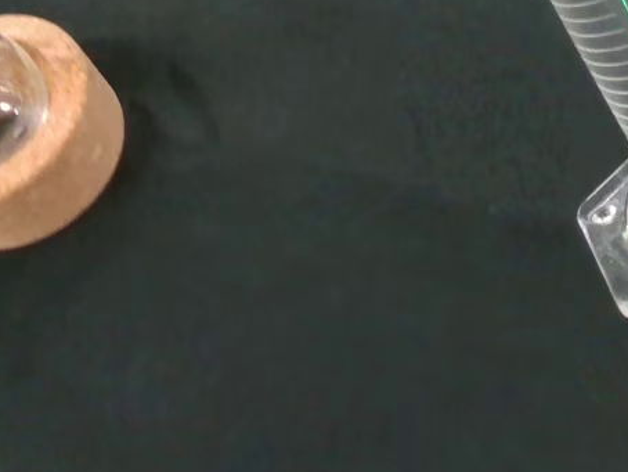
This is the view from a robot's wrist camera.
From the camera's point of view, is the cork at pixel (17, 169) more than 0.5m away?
Nope.
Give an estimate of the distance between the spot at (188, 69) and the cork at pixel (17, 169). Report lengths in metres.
0.073
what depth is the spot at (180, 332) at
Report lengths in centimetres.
26.5
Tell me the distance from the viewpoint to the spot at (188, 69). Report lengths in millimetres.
308
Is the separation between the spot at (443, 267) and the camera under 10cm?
Nope.
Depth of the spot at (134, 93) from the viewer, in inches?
12.1
